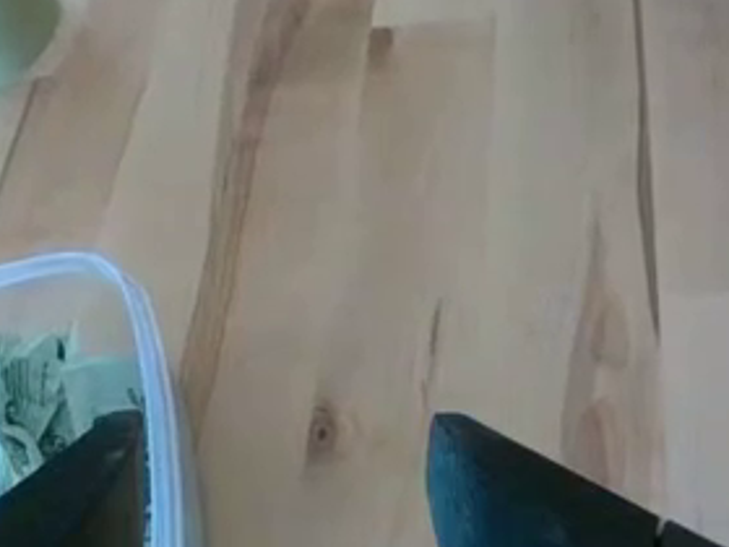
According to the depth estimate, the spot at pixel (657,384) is 220 millimeters from the camera.
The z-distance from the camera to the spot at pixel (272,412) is 236 millimeters.
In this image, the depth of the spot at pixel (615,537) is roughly 75 millimeters.
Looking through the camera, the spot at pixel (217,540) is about 220 millimeters away.
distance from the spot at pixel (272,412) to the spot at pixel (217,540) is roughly 38 millimeters
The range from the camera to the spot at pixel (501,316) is 238 millimeters.
